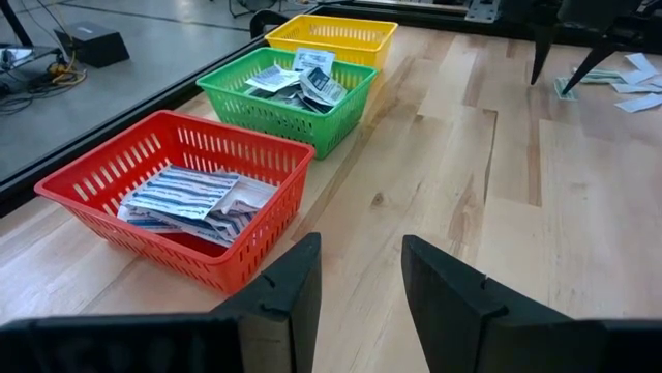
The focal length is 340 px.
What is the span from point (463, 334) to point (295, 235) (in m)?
0.198

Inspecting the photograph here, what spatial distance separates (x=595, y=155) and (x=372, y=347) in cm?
29.8

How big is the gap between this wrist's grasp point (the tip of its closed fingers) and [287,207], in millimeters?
141

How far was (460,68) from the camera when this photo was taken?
489 mm

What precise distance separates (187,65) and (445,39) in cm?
260.8

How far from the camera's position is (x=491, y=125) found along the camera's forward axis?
0.371 m

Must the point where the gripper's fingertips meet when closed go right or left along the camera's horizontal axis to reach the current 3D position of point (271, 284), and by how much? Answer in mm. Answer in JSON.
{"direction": "left", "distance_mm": 23}

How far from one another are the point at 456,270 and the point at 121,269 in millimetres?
240

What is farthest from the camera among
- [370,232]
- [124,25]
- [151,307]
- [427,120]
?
[124,25]

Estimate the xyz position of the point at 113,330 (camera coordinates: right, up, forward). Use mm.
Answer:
(-23, -15, 35)

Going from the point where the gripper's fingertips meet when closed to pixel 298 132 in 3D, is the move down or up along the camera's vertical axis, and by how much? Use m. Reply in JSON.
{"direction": "up", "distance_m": 0.073}

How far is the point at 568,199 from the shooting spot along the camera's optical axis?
28.2cm

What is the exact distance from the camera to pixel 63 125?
2015mm

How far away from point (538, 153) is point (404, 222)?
0.172 m

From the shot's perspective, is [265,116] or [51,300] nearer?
[51,300]

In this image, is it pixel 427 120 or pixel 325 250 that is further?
pixel 427 120

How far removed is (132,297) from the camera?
0.219m

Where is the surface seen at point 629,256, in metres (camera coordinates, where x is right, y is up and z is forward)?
(0.212, -0.048, 0.238)

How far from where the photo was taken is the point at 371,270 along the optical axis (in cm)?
23.3

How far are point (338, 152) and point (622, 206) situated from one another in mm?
248

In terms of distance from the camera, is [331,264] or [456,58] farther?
[456,58]

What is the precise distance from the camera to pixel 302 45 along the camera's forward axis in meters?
0.414

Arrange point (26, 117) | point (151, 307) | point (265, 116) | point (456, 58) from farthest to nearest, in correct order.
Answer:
point (26, 117) > point (456, 58) > point (265, 116) > point (151, 307)

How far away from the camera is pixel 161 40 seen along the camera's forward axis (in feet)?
10.271

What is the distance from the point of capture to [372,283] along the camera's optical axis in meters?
0.226

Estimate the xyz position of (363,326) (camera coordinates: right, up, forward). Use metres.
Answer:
(0.018, -0.083, 0.203)

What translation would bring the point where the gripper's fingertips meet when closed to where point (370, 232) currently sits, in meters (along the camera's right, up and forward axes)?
(0.018, -0.014, 0.149)
